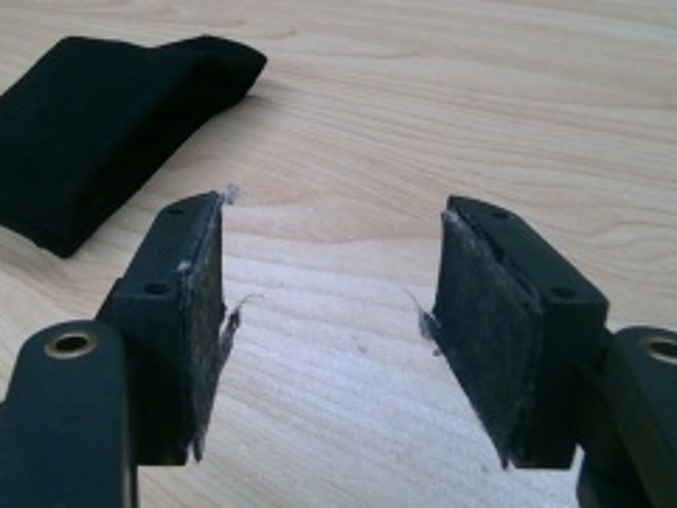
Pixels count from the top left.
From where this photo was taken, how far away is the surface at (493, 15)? 11.7 inches
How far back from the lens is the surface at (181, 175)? 9.5 inches
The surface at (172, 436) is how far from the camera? 3.0 inches
